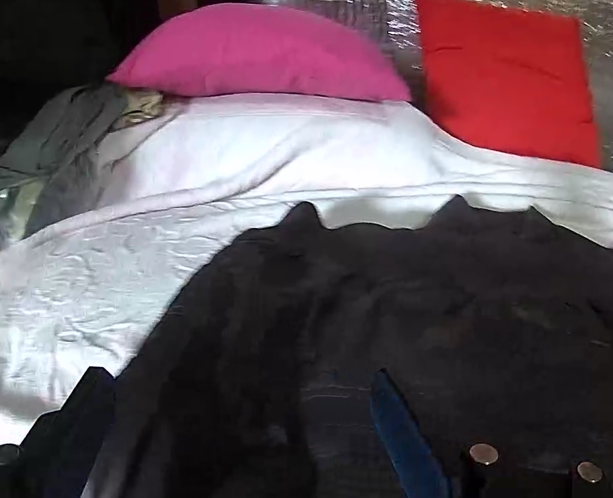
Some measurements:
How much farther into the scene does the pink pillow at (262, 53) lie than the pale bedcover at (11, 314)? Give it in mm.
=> 174 millimeters
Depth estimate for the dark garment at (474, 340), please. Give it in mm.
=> 208 millimeters
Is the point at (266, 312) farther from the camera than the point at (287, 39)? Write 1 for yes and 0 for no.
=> 0
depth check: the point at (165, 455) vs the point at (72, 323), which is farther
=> the point at (72, 323)
